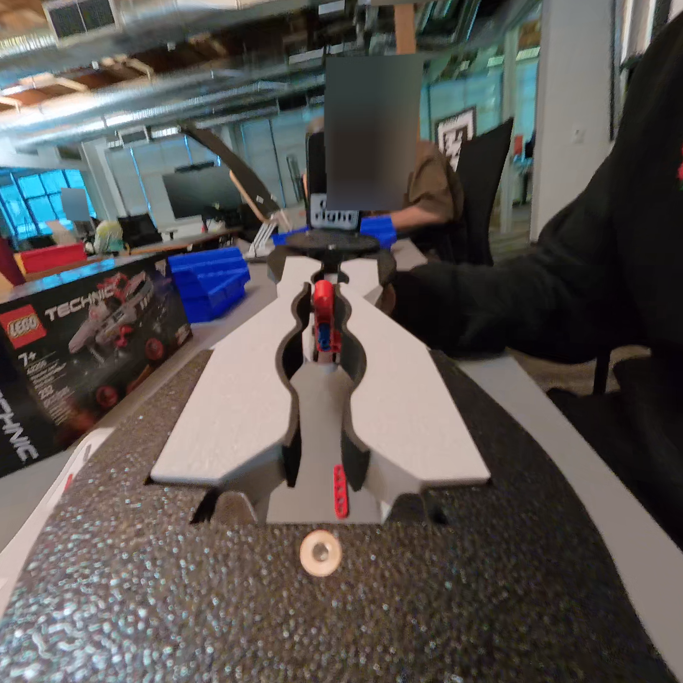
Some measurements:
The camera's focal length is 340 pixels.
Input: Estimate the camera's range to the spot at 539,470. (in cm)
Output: 7.0 cm
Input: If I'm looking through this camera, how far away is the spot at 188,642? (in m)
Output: 0.043 m
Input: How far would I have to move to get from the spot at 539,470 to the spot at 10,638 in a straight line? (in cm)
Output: 8.7 cm
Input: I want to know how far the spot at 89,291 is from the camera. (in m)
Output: 0.337 m
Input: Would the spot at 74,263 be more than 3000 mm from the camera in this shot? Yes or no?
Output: No
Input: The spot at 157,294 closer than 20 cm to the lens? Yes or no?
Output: No
